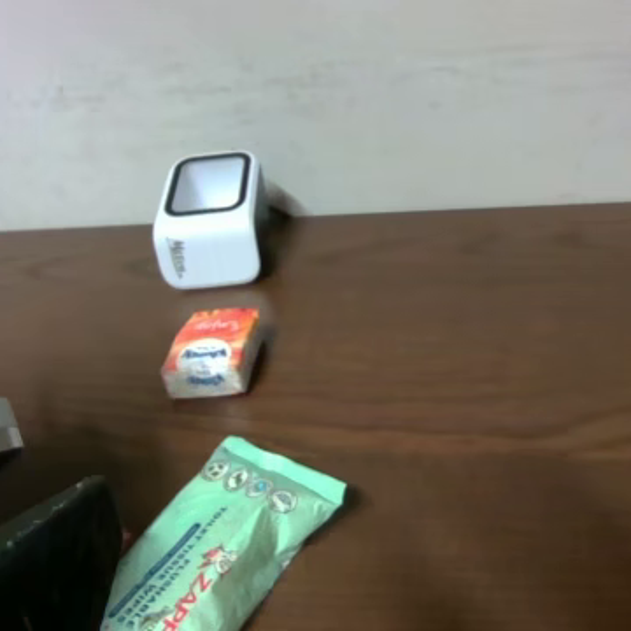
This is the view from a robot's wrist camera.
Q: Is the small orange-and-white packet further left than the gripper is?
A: Yes.
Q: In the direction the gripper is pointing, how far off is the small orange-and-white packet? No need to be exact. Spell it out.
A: Two hundred forty-three millimetres.
